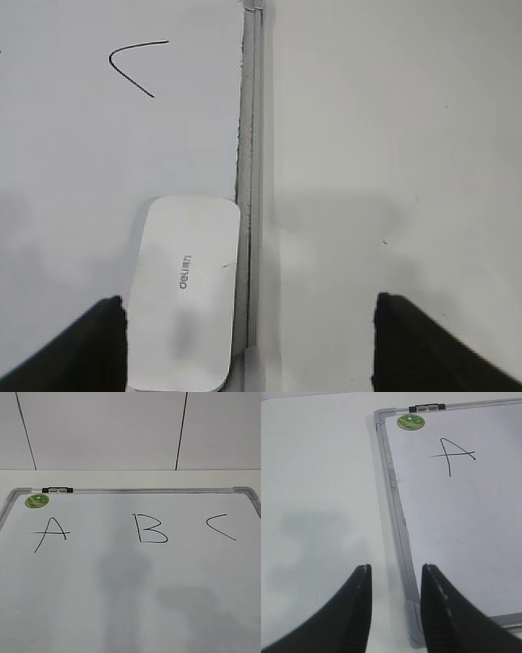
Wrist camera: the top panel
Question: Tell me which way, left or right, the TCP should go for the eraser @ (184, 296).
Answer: left

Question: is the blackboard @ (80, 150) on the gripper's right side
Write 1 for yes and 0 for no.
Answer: 0

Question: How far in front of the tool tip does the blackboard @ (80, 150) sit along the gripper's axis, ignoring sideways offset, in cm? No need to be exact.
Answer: 29 centimetres

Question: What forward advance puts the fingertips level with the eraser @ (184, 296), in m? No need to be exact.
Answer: 0.15 metres

